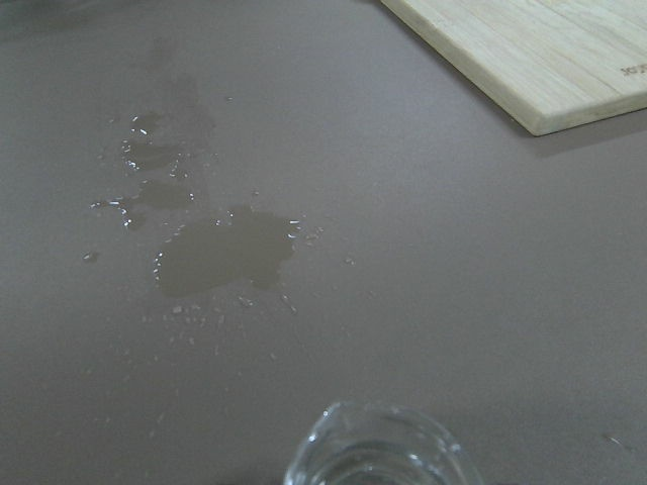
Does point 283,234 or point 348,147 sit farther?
point 348,147

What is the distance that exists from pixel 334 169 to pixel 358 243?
63 millimetres

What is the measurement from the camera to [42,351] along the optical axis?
0.213 meters

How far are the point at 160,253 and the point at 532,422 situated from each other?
0.194 meters

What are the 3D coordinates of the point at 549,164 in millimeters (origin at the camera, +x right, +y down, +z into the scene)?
(140, -48, 292)

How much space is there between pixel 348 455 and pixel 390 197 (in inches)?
5.94

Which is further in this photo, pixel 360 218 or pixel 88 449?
pixel 360 218

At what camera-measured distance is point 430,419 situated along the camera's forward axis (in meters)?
0.187

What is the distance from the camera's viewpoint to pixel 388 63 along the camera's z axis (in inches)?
15.09

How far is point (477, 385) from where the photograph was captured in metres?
0.196

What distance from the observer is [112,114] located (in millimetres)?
343

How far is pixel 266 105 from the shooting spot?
0.345m

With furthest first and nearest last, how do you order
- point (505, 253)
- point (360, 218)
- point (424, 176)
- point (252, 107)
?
point (252, 107), point (424, 176), point (360, 218), point (505, 253)

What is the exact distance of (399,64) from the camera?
1.252 feet

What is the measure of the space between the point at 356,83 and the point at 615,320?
243 mm

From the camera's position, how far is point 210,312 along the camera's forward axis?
22.5cm

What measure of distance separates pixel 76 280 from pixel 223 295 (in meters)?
0.078

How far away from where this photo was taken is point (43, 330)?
0.220 metres

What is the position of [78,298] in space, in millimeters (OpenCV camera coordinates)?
(-122, 29, 232)

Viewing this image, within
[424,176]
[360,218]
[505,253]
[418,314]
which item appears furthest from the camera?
[424,176]

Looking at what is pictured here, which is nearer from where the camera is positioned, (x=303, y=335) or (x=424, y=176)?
(x=303, y=335)

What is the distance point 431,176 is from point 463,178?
1.9 cm

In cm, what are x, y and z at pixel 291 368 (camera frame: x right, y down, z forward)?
(-1.4, 5.6, 20.4)
